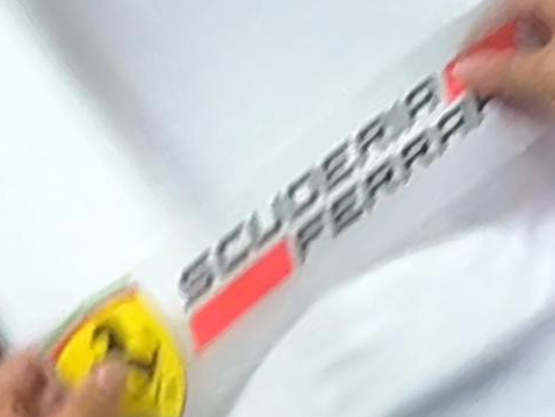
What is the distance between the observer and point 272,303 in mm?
456

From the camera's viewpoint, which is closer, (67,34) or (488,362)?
(488,362)

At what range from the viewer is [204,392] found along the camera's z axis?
440 mm

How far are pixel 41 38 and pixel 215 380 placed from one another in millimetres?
239

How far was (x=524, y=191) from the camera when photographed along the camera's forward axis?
470mm

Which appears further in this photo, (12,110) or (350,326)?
(12,110)

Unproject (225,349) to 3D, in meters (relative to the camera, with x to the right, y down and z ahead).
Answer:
(-0.029, 0.078, 0.447)

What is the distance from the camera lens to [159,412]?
0.434 meters

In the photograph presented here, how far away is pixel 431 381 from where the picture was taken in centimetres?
45.5

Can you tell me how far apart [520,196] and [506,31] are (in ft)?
0.315

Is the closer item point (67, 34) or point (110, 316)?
point (110, 316)

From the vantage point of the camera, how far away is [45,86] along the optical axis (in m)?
0.513

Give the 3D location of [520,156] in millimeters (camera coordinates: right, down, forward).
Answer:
(143, -31, 471)

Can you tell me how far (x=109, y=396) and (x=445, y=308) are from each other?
0.633 feet

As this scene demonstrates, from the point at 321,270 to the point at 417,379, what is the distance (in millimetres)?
84

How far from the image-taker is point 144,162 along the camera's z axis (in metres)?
0.493

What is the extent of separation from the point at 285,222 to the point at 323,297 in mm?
48

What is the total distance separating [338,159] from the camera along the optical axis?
0.460m

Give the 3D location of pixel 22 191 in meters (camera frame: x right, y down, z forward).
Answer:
(-0.153, -0.010, 0.498)

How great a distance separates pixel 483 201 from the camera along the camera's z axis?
46.9 centimetres

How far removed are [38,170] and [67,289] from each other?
7.6cm
